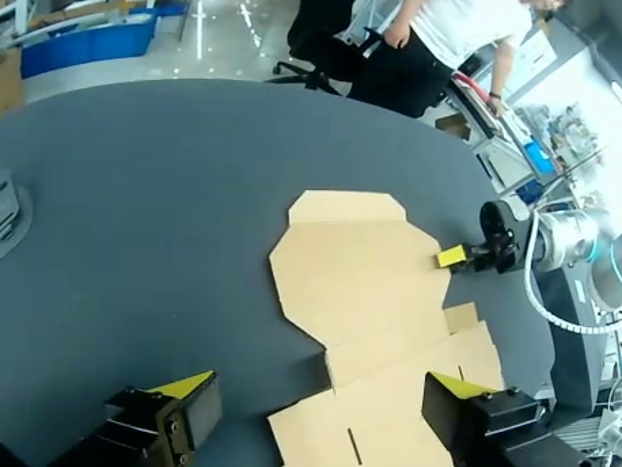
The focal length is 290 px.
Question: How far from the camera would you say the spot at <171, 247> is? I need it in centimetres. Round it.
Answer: 25 centimetres.

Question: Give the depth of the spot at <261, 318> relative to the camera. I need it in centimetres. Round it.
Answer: 26 centimetres.

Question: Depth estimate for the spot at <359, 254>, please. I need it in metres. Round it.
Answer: 0.34 metres.

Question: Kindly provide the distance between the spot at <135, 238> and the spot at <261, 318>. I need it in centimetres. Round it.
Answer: 15 centimetres.

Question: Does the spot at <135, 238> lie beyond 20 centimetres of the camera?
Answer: Yep.

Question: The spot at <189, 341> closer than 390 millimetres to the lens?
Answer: Yep.

